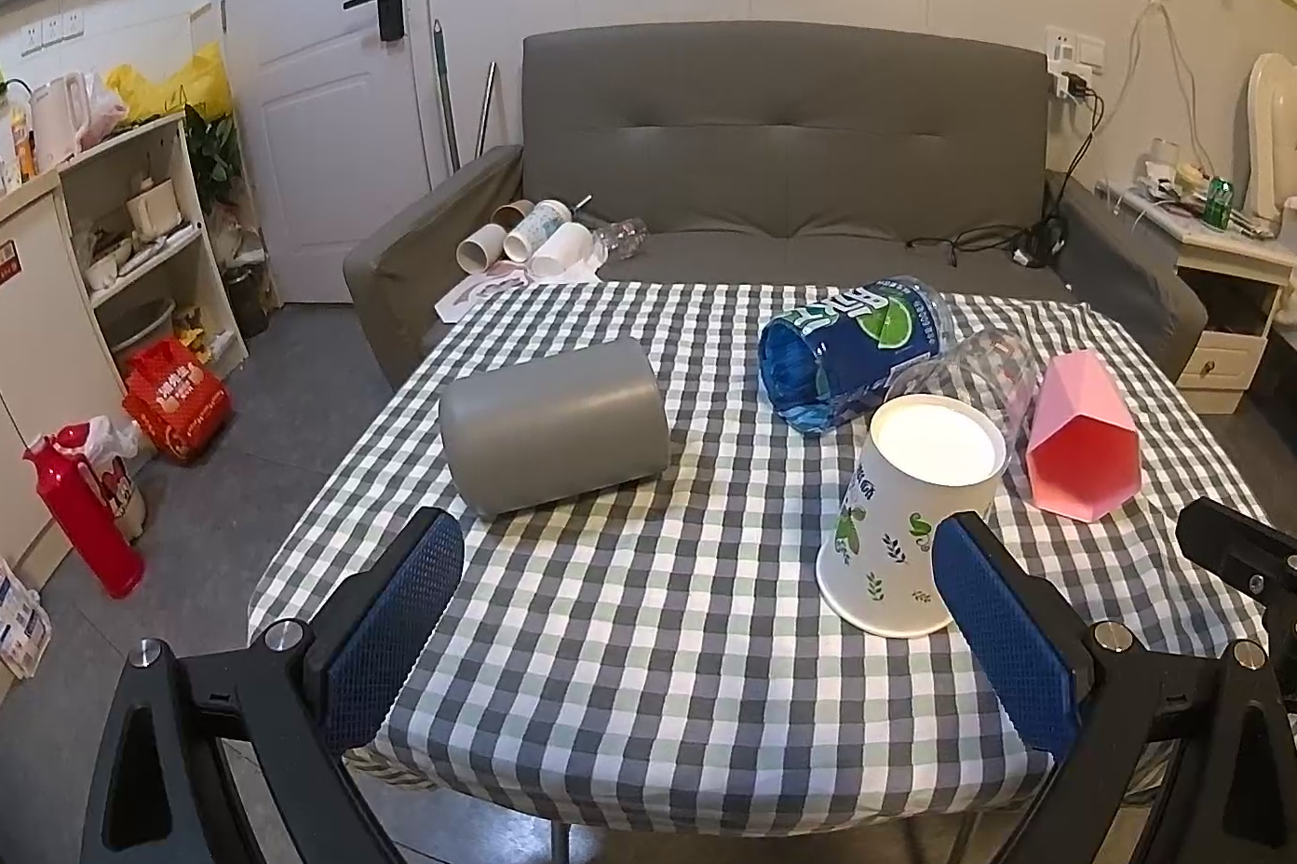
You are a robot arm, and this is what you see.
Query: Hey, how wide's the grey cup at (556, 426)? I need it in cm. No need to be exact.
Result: Maybe 7 cm.
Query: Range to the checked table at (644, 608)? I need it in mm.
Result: Roughly 226 mm from the viewpoint.
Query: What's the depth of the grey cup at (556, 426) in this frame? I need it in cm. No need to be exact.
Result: It's roughly 25 cm from the lens.
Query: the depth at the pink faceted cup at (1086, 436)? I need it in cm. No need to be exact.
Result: Around 23 cm.
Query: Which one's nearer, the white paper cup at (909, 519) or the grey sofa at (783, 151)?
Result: The white paper cup.
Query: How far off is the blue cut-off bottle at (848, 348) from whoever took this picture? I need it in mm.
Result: It's 296 mm away.
